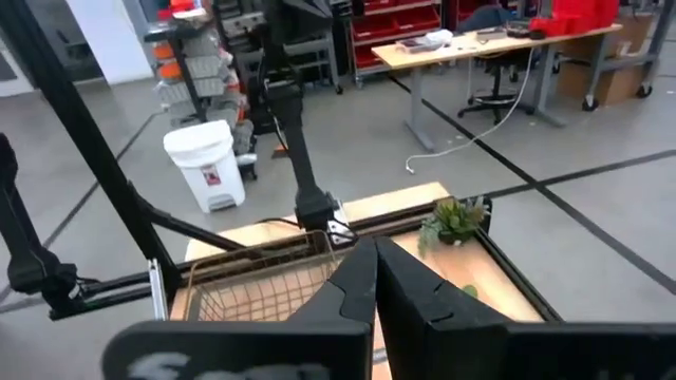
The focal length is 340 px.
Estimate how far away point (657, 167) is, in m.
2.26
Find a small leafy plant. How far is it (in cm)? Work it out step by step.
Location: (449, 227)
Edges: (419, 231), (487, 210)
Apparent size = √((487 - 419)² + (231 - 210)²) = 71 px
Physical size ≈ 15.7 cm
Distance from the camera = focal length · physical size / apparent size = 340 · 15.7 / 71 = 75.2 cm
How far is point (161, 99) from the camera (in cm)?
245.7
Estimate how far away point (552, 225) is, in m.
1.97
